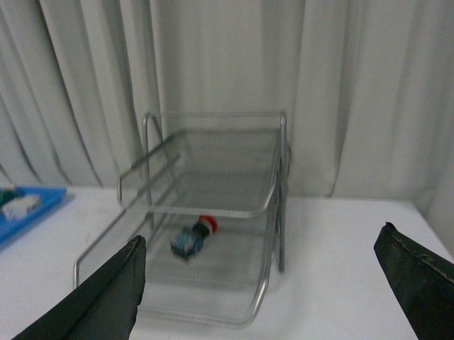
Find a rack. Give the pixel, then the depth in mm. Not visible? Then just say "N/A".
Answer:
(262, 283), 339 mm
